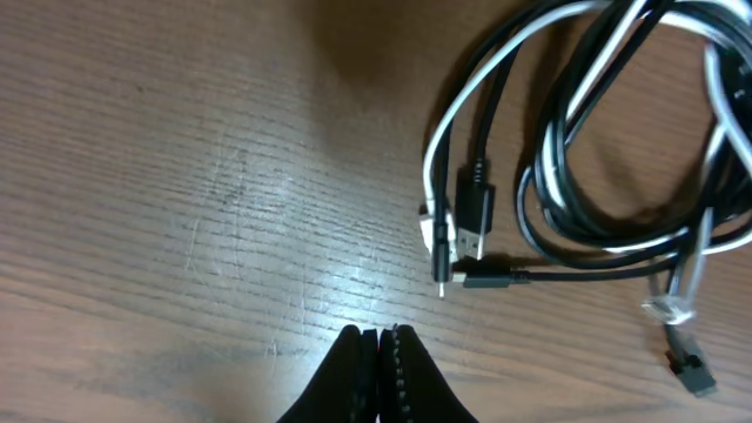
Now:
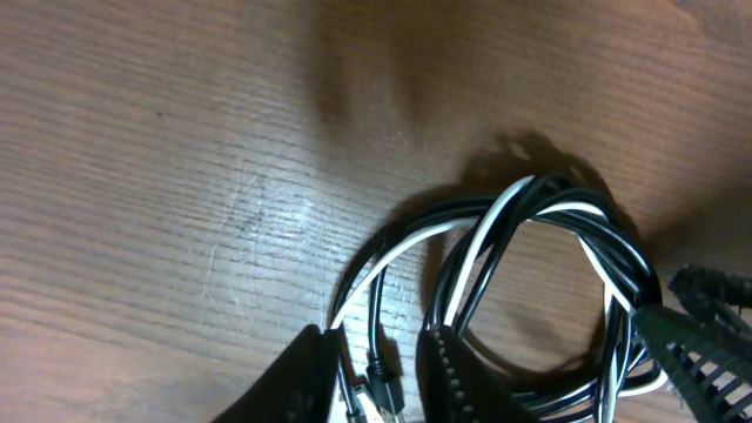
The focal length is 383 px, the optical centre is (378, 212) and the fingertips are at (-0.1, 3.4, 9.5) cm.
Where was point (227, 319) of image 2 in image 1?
[210, 289]
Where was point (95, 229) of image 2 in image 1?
[79, 202]
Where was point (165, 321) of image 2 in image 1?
[149, 292]
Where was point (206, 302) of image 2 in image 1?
[189, 274]
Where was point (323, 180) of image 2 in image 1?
[302, 155]
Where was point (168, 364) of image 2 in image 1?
[153, 335]
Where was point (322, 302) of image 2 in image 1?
[303, 273]
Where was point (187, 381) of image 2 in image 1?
[172, 351]
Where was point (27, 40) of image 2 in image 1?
[5, 14]
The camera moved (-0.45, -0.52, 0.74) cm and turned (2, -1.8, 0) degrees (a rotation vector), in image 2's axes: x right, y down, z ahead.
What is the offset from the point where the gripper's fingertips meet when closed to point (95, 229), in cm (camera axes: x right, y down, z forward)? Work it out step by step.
Same point in image 1: (79, 202)
Lens distortion: small
Corrected for the turn = (79, 202) rotated by (-2, 1.8, 0) degrees = (98, 215)
Disparity in y = 215 − 229 = -14 px
Pixels from centre = 215 − 212 = 3 px
Depth = (focal length × move down − pixels from centre × move ahead) ÷ disparity = (383 × (-0.52) − 3 × 0.74) ÷ (-14) = (-199.16 − 2.22) ÷ (-14) = -201.38 ÷ (-14) = 14.4 cm
Right of the camera ≈ -10.8 cm
Down from the camera ≈ 0.7 cm
From the fingertips = (right, down, depth) − fingertips = (-10.8, 0.7, 14.4) − (-0.1, 3.4, 9.5) = (-10.7, -2.7, 4.9) cm
Between the fingers? no
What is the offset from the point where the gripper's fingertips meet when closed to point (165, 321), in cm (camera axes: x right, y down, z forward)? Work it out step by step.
Same point in image 1: (149, 292)
Lens distortion: small
Corrected for the turn = (149, 292) rotated by (-2, 1.8, 0) degrees = (163, 304)
Disparity in y = 304 − 321 = -17 px
Pixels from centre = 304 − 212 = 92 px
Depth = (focal length × move down − pixels from centre × move ahead) ÷ disparity = (383 × (-0.52) − 92 × 0.74) ÷ (-17) = (-199.16 − 68.08) ÷ (-17) = -267.24 ÷ (-17) = 15.7 cm
Right of the camera = (x − centre x) × depth ÷ focal length = (165 − 378) × 15.7 ÷ 383 = -8.7 cm
Down from the camera = (y − centre y) × depth ÷ focal length = (321 − 212) × 15.7 ÷ 383 = 4.5 cm
From the fingertips = (right, down, depth) − fingertips = (-8.7, 4.5, 15.7) − (-0.1, 3.4, 9.5) = (-8.6, 1.1, 6.2) cm
Between the fingers? no
